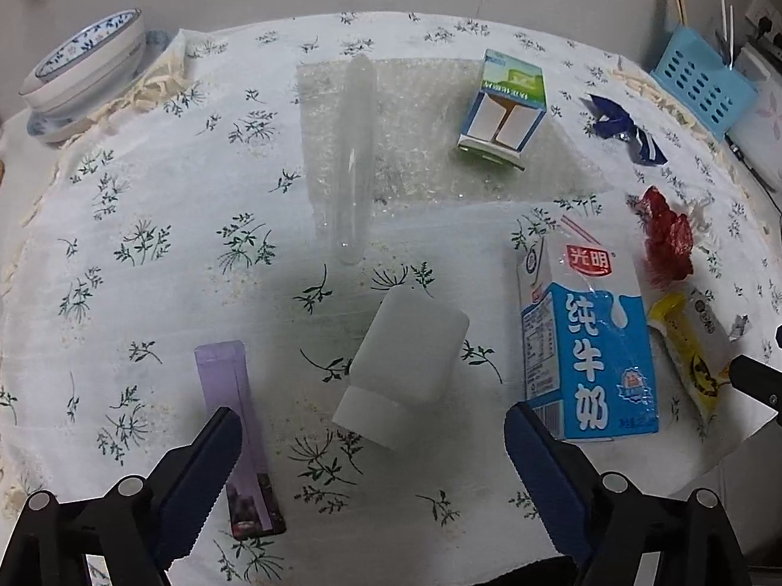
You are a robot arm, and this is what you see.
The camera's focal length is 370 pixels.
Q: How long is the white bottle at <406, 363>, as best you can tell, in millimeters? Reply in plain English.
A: End to end, the white bottle at <406, 363> spans about 72 millimeters.
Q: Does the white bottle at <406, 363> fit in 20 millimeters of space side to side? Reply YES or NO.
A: NO
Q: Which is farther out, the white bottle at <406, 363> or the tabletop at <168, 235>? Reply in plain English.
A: For the white bottle at <406, 363> versus the tabletop at <168, 235>, the deeper object is the tabletop.
